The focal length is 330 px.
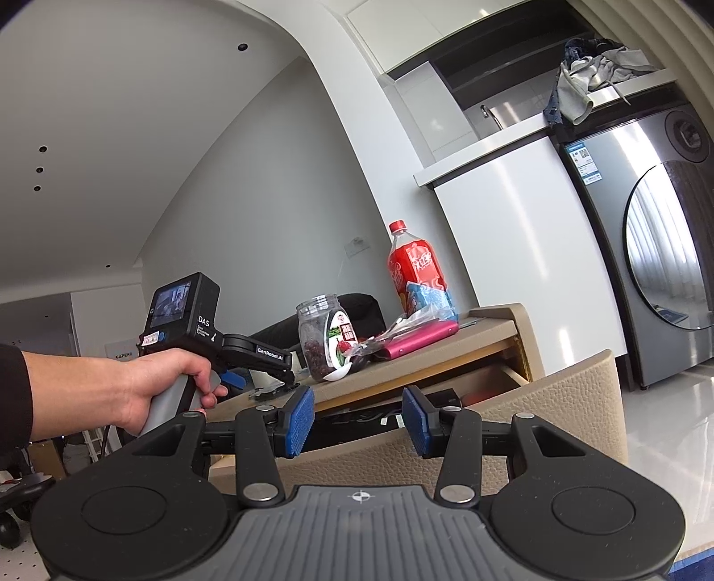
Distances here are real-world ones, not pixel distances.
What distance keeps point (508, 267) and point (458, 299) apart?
0.28 m

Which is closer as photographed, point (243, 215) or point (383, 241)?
point (383, 241)

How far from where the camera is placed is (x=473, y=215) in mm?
1046

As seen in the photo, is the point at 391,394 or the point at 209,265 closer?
the point at 391,394

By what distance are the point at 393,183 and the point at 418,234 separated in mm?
248

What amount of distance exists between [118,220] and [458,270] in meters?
3.56

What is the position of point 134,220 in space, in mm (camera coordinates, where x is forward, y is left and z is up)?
(3065, 2545, 1107)

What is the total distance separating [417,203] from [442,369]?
105.4cm

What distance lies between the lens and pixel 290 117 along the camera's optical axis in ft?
6.86

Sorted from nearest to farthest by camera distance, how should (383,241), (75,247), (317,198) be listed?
(383,241) → (317,198) → (75,247)

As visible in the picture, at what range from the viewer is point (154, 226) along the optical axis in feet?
11.35

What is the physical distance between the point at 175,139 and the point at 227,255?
1169 mm

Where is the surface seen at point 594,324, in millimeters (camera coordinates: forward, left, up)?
(867, -754, -21)

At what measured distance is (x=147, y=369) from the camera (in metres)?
0.25

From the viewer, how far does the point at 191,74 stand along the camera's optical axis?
64.15 inches

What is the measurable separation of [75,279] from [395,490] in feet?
16.99

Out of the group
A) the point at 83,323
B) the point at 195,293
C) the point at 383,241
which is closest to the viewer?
the point at 195,293

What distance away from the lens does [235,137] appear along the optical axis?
2430mm

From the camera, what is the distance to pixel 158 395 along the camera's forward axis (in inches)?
10.68

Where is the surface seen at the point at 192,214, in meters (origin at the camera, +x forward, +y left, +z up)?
(2.967, 1.681, 1.047)

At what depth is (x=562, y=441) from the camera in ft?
0.23

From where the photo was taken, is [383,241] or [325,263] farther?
[325,263]

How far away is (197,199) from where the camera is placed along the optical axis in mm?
2868
